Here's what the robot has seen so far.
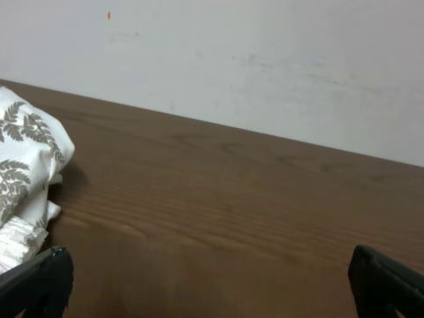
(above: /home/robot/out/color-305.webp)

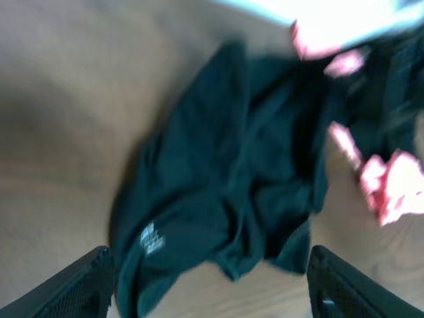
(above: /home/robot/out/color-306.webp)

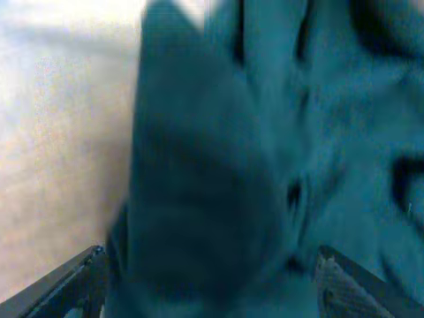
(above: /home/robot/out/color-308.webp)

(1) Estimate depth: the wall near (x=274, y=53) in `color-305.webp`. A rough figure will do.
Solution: 55 centimeters.
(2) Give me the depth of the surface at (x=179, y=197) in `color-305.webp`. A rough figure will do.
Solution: 39 centimeters.
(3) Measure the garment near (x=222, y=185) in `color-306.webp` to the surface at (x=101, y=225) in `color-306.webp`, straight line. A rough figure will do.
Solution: 15 centimeters.
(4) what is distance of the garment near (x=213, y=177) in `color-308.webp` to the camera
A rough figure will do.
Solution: 19 centimeters.
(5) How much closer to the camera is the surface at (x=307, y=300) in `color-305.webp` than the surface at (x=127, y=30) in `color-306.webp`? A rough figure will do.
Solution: 10 centimeters.
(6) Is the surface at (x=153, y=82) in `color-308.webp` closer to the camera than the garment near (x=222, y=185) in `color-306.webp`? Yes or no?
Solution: Yes.
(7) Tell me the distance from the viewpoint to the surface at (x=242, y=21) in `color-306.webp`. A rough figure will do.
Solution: 58 centimeters.
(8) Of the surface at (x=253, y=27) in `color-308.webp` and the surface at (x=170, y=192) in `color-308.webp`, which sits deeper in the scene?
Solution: The surface at (x=253, y=27) in `color-308.webp`.
